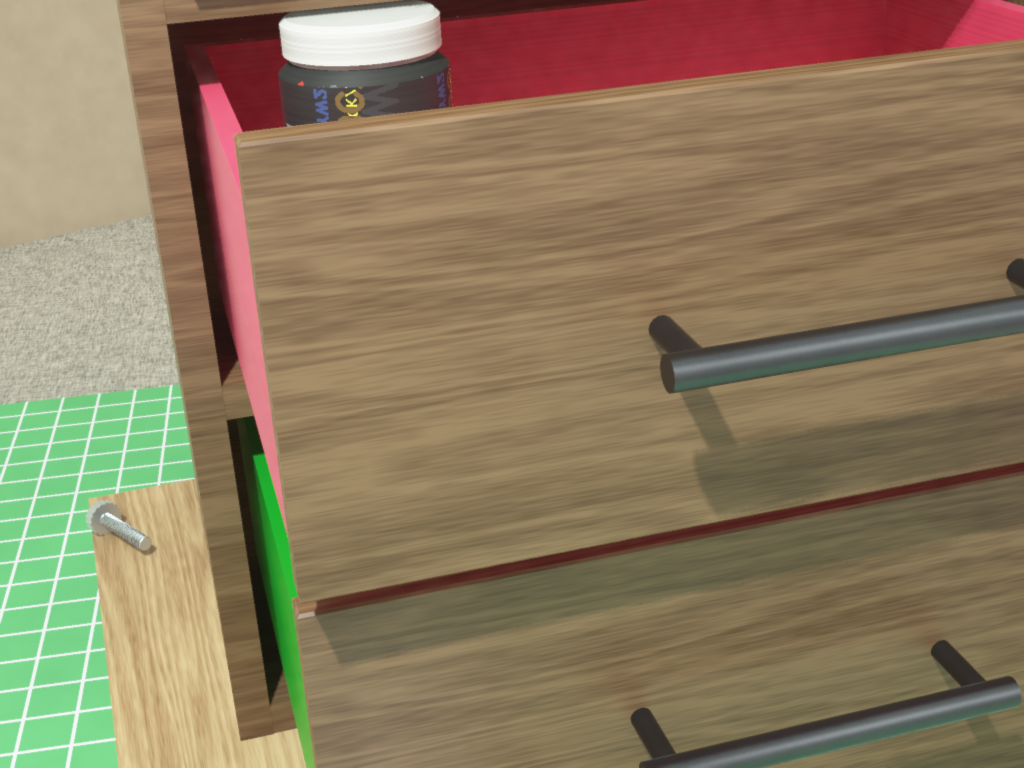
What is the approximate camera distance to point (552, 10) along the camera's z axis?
63.5 cm

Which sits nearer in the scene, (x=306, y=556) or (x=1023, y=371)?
(x=306, y=556)

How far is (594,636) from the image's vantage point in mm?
473

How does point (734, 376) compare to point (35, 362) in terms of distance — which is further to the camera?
point (35, 362)

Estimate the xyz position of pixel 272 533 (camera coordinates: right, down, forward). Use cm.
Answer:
(-9.1, 5.7, 54.1)

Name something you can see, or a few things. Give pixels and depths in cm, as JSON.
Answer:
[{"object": "bolt", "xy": [112, 522], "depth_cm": 78.0}]

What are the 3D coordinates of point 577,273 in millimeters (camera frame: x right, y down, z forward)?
(18, -31, 394)

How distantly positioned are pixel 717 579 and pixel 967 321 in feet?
0.430

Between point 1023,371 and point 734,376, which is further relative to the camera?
point 1023,371

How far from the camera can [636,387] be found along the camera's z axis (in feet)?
1.357

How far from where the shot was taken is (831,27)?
0.675 metres

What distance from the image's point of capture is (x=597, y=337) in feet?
1.324

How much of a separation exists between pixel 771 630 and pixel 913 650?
0.061 meters

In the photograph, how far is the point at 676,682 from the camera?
491 millimetres

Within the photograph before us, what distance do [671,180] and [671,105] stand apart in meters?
0.021

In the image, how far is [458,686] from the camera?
0.466 metres

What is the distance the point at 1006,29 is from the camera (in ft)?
1.935

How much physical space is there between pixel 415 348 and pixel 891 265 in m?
0.145
